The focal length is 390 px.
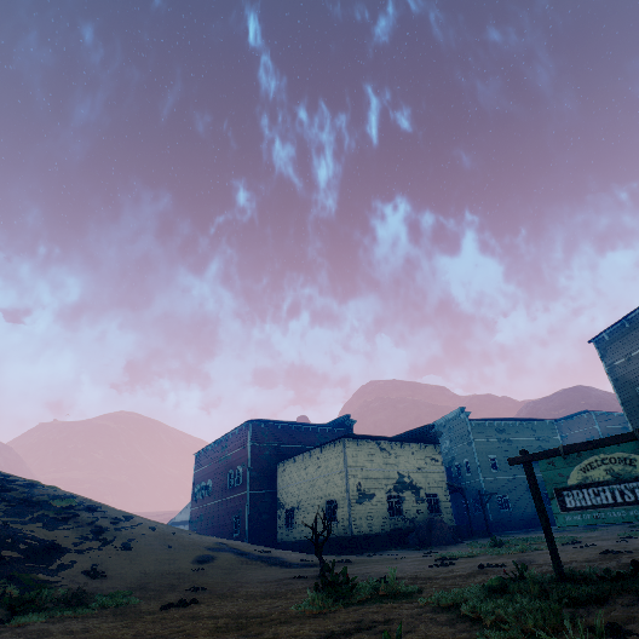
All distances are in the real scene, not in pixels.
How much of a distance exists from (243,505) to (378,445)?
1364 cm

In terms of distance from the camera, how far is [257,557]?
1662 cm

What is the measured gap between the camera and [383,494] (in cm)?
2688

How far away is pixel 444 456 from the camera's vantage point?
46.9 meters

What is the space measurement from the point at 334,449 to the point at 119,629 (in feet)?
71.6

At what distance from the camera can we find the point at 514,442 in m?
42.7

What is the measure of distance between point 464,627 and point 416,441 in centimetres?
2785

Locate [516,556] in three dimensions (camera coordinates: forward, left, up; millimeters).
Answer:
(12043, -6415, -7720)

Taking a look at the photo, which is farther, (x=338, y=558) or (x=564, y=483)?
(x=338, y=558)

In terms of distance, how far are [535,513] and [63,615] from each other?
4372 centimetres

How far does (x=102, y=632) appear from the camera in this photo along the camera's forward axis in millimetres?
6764

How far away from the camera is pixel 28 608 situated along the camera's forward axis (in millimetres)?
9207

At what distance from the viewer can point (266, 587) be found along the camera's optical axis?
10.8 metres

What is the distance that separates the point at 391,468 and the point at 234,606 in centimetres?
2214

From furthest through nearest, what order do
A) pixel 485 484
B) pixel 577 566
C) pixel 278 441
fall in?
pixel 485 484
pixel 278 441
pixel 577 566

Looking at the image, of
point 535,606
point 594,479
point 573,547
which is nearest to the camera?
point 535,606

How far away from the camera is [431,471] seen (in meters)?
30.3

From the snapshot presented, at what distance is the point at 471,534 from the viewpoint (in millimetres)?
29583

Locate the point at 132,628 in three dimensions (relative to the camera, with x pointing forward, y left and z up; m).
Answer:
(6.90, 3.21, -5.40)

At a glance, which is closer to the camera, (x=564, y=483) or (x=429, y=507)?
(x=564, y=483)

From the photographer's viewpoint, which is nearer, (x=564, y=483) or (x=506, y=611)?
(x=506, y=611)

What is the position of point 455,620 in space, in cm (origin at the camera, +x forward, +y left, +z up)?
(495, -181, -399)

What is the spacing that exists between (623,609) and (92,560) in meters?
16.2
